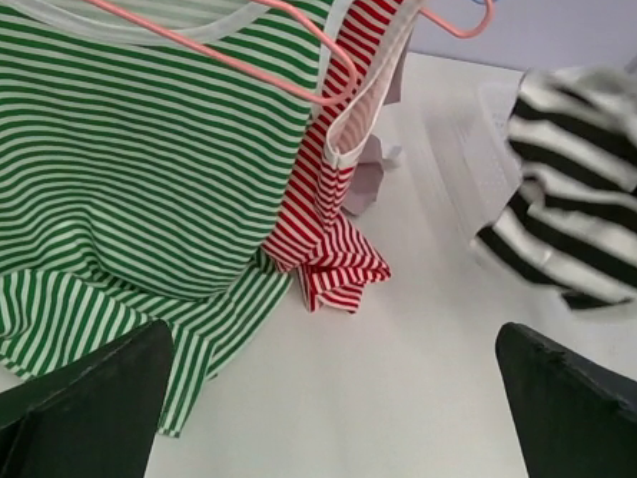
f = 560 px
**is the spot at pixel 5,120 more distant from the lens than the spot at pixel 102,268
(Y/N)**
N

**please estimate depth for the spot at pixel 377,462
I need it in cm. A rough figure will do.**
Roughly 52cm from the viewpoint.

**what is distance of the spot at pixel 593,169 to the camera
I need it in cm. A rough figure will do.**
Around 43cm.

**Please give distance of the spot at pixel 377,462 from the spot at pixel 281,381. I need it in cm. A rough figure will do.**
Roughly 12cm in a straight line.

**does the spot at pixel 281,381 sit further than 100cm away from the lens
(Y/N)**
N

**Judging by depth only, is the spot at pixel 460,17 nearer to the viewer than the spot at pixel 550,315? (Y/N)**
N

